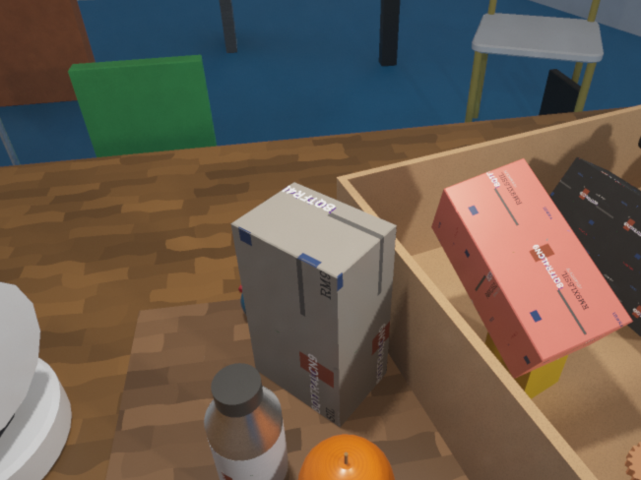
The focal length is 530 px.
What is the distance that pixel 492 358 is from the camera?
31.7 centimetres

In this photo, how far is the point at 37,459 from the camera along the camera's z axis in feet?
1.26

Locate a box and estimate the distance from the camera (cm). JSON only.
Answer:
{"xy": [317, 296], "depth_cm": 34.2}

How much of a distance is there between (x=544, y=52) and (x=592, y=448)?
1.71 m

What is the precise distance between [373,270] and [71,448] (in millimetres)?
273

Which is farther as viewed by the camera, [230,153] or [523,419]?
[230,153]

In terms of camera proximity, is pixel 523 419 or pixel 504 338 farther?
pixel 504 338

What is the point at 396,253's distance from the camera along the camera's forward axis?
1.309 ft

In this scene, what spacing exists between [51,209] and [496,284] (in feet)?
1.83

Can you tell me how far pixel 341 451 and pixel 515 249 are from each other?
179mm

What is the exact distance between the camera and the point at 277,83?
2.82 meters

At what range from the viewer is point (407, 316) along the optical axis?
1.348 ft

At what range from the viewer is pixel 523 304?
1.142 feet

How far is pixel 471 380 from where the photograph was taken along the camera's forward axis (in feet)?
1.11

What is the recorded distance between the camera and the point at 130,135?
1.73 metres

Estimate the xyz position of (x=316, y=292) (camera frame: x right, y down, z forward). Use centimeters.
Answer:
(-0.2, 3.4, 34.1)

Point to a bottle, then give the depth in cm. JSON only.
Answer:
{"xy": [247, 438], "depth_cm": 32.3}

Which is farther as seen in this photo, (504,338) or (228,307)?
(228,307)

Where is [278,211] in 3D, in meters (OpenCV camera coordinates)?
(-0.030, -0.020, 0.373)
